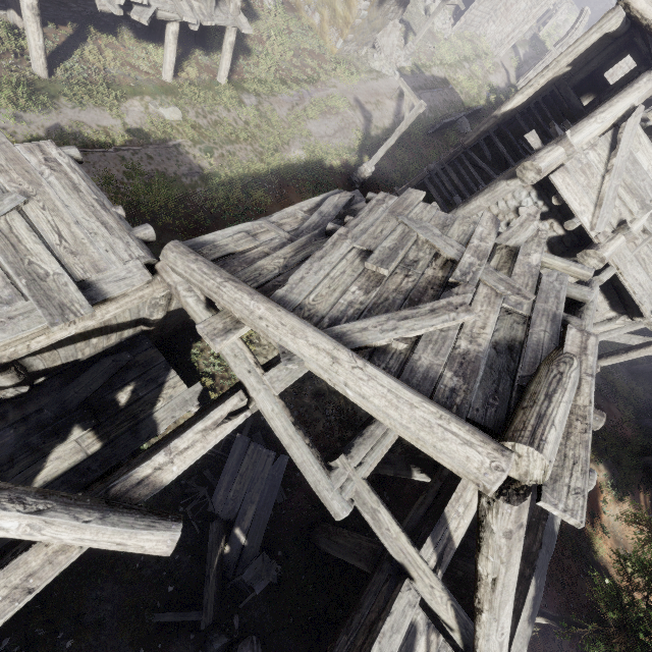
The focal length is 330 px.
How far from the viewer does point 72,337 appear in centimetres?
522

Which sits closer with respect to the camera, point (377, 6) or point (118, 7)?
point (118, 7)

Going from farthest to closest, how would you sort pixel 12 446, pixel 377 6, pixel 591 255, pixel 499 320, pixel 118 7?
pixel 377 6 → pixel 118 7 → pixel 591 255 → pixel 12 446 → pixel 499 320

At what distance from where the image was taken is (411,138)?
21.7 m

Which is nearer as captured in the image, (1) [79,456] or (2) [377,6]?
(1) [79,456]

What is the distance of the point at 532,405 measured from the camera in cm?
324

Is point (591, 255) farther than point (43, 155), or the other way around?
point (591, 255)

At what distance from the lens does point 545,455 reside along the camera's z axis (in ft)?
9.02

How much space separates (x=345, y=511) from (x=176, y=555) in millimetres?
4799

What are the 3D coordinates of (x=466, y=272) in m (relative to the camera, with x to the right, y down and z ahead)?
(2.11, -0.80, 4.91)

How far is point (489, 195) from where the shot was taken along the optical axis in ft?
29.0

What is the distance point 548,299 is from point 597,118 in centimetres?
653

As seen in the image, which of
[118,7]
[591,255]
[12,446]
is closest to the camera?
[12,446]

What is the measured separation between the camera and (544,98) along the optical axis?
14352 millimetres

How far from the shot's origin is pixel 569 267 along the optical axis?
5461mm

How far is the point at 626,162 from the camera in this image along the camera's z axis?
26.1 ft

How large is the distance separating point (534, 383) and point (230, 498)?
7.19 metres

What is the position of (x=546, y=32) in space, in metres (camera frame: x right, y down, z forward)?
(29.79, -39.70, 44.03)

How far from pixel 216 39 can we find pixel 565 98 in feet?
52.4

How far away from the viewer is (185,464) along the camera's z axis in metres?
4.23

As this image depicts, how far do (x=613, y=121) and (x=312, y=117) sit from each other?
13395 mm

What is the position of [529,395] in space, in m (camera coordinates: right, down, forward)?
(2.14, 0.73, 3.43)

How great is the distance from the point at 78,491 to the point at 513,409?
718cm
